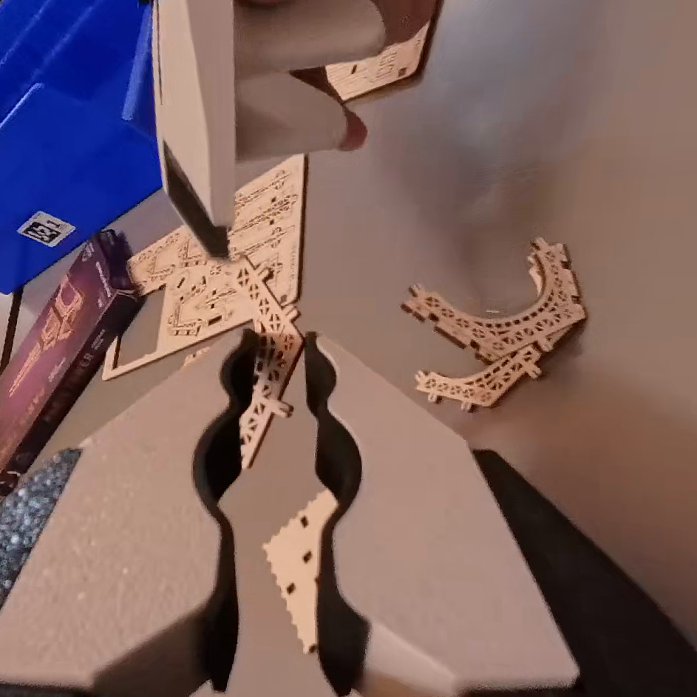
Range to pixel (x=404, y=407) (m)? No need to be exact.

0.11

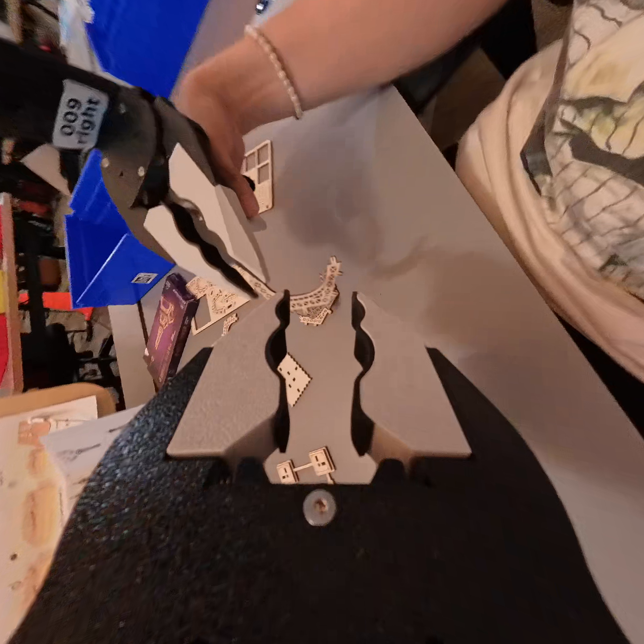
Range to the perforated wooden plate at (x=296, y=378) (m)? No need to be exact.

0.32

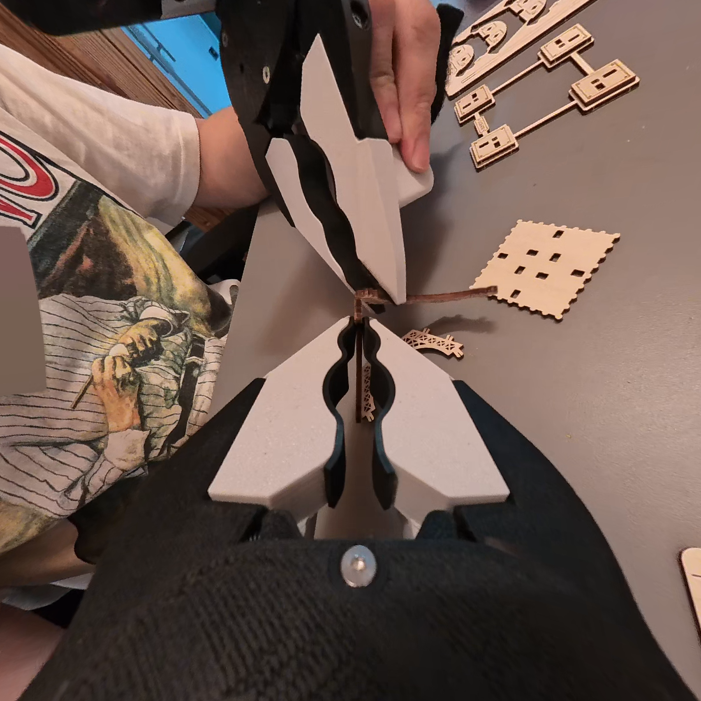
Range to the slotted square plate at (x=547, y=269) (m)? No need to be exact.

0.15

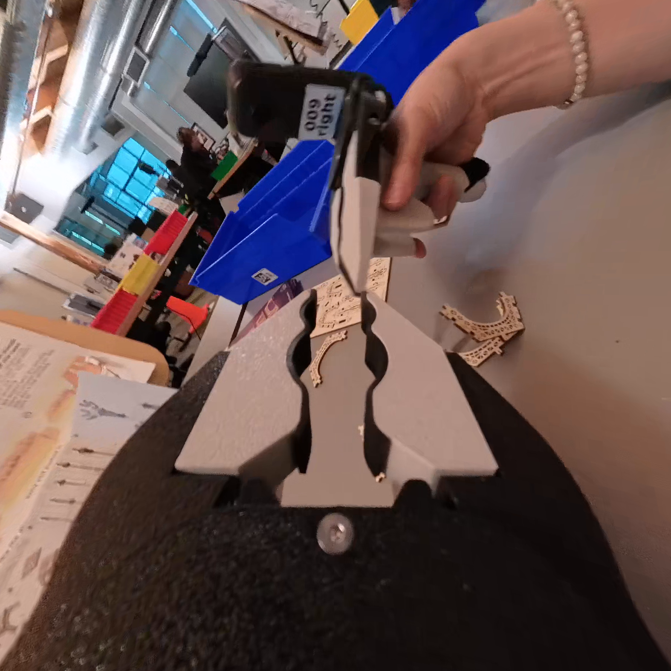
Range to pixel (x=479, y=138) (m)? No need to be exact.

0.22

